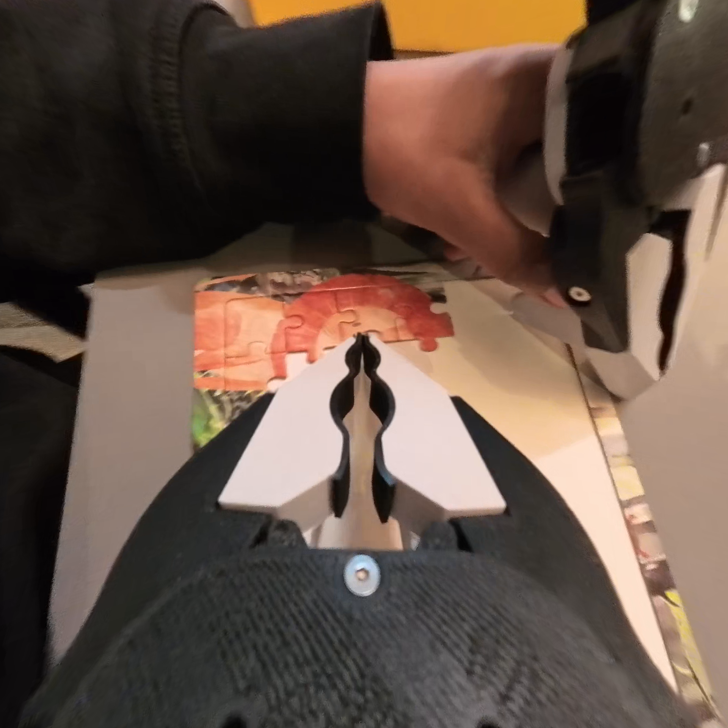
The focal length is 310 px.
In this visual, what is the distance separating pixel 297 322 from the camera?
0.559 feet

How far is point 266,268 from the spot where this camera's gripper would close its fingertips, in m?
0.076

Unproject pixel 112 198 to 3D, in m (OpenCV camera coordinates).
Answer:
(-0.122, -0.080, 0.148)

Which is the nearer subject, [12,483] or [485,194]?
[485,194]

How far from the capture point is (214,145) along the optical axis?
0.128m

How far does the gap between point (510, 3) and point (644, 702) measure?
328mm

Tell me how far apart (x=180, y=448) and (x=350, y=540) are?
93 mm

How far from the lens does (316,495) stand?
6.8cm

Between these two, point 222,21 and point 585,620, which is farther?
point 222,21

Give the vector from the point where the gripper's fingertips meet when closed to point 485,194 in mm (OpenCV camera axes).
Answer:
(44, -47, -43)

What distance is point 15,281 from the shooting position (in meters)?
0.199

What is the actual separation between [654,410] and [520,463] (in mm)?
146

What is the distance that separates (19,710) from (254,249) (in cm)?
22.2

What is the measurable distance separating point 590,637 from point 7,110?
255 mm

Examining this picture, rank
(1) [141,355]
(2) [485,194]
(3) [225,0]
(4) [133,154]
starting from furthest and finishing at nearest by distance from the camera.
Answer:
(3) [225,0]
(1) [141,355]
(4) [133,154]
(2) [485,194]

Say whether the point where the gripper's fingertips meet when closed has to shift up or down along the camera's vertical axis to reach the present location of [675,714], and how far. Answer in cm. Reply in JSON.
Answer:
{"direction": "down", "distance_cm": 6.1}

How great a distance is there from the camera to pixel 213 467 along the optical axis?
2.83 inches

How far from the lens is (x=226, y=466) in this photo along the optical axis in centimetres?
7.2

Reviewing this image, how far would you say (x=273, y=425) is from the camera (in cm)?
8.3

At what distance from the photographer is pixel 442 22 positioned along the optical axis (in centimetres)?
21.2

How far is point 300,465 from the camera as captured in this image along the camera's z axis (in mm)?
73

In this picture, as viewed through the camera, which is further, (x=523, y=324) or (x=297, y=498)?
(x=523, y=324)

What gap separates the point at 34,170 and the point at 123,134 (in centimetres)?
5.2

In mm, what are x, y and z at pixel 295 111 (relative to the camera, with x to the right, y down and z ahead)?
(-26, -96, 116)

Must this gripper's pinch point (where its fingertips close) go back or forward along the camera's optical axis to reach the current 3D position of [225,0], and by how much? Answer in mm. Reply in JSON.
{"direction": "forward", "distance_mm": 92}

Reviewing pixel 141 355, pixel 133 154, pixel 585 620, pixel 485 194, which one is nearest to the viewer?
pixel 585 620

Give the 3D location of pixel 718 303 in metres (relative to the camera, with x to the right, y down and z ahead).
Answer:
(0.210, -0.036, 0.181)
